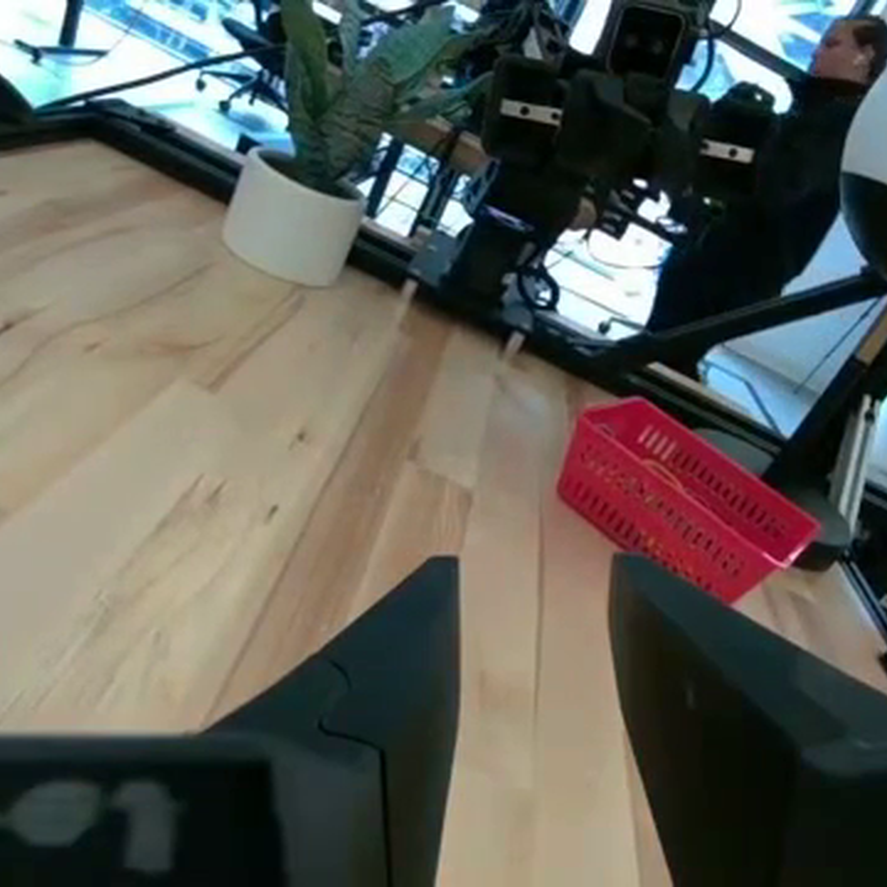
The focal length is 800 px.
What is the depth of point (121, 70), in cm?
379.5
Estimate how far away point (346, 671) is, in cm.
7.2
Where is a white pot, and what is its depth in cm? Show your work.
Position in the image: (294, 225)
Edge pixels: (235, 192), (349, 249)
Span in pixels = √((349 − 235)² + (249 − 192)²) = 127 px
Physical span ≈ 9.8 cm
Distance from the camera = focal length × physical span / span in pixels = 800 × 9.8 / 127 = 61.7 cm
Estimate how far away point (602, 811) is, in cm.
30.8
